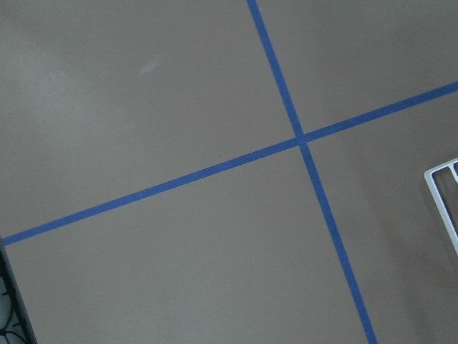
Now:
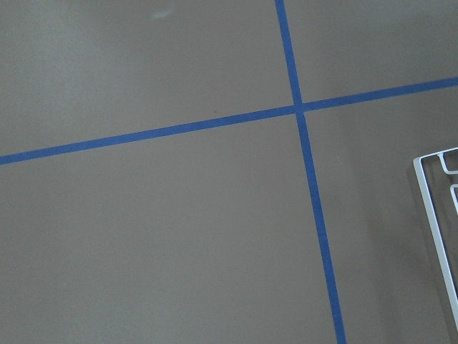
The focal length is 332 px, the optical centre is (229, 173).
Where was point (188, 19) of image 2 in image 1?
[176, 67]
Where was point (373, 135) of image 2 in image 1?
[379, 155]
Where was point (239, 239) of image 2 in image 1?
[264, 276]
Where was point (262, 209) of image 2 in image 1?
[281, 244]
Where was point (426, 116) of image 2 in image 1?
[432, 126]
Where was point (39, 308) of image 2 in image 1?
out of view
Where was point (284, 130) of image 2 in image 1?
[290, 163]
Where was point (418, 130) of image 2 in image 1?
[425, 142]
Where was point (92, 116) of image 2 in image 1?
[102, 180]
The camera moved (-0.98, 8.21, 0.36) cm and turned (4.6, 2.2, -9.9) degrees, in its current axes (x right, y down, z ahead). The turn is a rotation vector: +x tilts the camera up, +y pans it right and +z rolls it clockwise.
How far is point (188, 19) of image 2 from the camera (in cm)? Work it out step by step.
In image 1: (176, 67)
Lens distortion: small
Corrected for the turn = (176, 67) rotated by (-4.6, -2.2, 9.9) degrees = (181, 87)
Shift in y = 87 - 19 = 68 px
Pixels from centre = 87 - 173 = -86 px
Depth = (focal length × move down - pixels from centre × move ahead) / shift = (332 × 8.21 - (-86) × 0.36) / 68 = (2725.72 - (-30.96)) / 68 = 2756.68 / 68 = 40.5 cm
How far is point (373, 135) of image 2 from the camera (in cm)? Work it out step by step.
In image 1: (379, 155)
Lens distortion: small
Corrected for the turn = (379, 155) rotated by (-4.6, -2.2, 9.9) degrees = (363, 206)
Shift in y = 206 - 135 = 71 px
Pixels from centre = 206 - 173 = 33 px
Depth = (focal length × move down - pixels from centre × move ahead) / shift = (332 × 8.21 - 33 × 0.36) / 71 = (2725.72 - 11.88) / 71 = 2713.84 / 71 = 38.2 cm
